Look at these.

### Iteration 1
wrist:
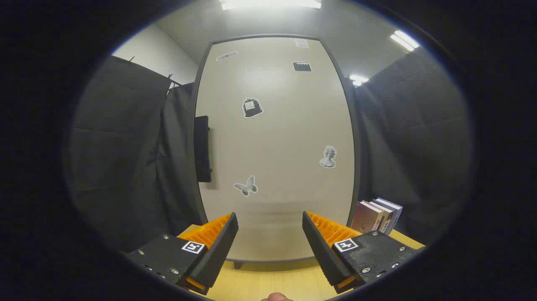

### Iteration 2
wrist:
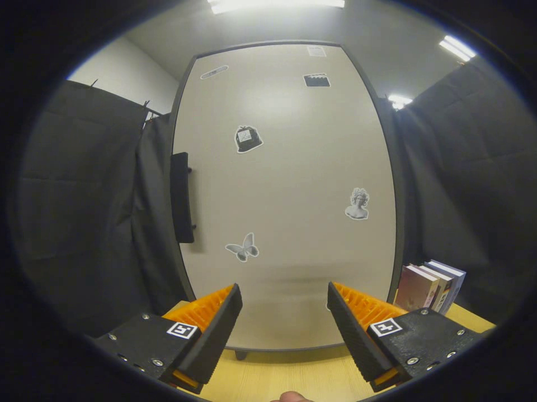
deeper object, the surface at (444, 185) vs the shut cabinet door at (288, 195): surface at (444, 185)
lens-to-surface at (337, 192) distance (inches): 10
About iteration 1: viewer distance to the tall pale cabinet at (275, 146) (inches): 11
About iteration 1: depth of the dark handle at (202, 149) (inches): 10
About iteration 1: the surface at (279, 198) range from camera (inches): 11
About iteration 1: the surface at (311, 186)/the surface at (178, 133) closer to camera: surface at (311, 186)
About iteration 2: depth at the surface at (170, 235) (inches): 10
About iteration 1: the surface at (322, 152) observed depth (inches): 11
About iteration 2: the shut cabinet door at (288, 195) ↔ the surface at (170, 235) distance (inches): 8
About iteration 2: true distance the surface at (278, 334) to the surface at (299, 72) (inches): 22
